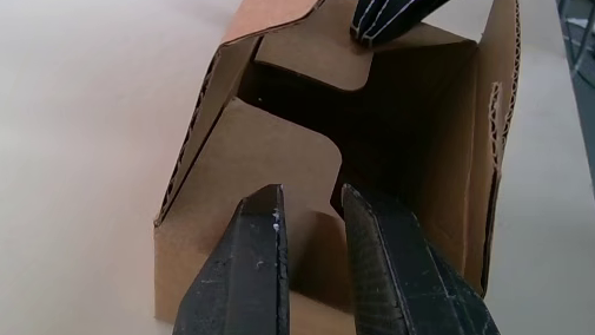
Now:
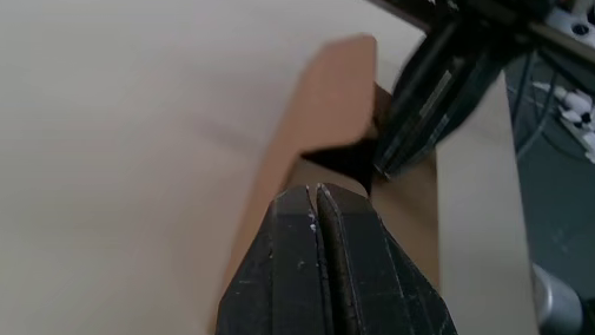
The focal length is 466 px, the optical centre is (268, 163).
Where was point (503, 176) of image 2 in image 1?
[560, 111]
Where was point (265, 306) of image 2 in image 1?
on the gripper
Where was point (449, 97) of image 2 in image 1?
moved
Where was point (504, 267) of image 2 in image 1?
[570, 222]
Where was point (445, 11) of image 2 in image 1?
out of view
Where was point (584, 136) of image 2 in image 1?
out of view
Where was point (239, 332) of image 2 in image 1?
on the gripper
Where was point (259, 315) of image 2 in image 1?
on the gripper
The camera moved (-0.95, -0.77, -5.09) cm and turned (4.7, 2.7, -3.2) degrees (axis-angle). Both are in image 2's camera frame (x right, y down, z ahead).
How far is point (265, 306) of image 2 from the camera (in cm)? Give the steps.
Same point in image 1: it moves with the camera, so can't triangulate
Depth by eye ≈ 6.2 cm
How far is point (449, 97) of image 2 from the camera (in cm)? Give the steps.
Same point in image 1: it moved, so can't triangulate
Depth by eye ≈ 17.0 cm
